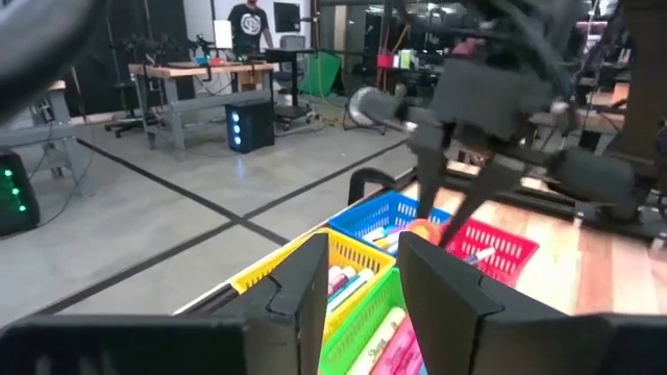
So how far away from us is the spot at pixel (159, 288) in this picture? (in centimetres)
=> 168.0 centimetres or so.
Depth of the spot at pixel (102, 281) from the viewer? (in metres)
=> 1.722 metres from the camera.
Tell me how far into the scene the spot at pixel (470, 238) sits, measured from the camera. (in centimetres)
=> I'd estimate 48.1 centimetres.
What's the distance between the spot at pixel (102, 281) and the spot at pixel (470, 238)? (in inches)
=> Estimated: 75.2 inches.
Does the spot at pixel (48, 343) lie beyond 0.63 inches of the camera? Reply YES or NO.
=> YES
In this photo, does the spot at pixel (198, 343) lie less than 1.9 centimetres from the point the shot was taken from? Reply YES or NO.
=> NO
